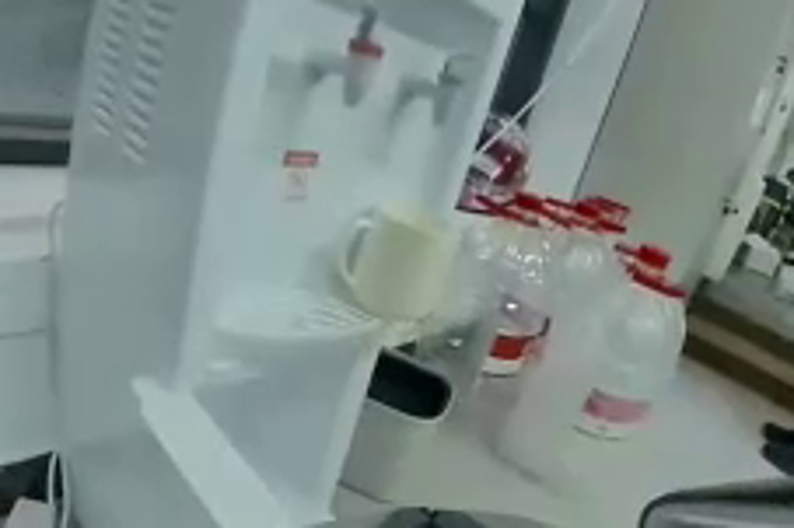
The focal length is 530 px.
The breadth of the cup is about ten centimetres.
